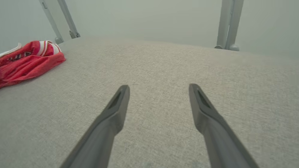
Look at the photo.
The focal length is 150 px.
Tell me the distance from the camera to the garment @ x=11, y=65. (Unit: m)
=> 0.327
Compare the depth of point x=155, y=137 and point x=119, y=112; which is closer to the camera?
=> point x=119, y=112
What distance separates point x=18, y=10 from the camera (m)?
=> 0.798
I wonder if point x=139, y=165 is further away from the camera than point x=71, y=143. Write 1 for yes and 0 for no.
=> 0
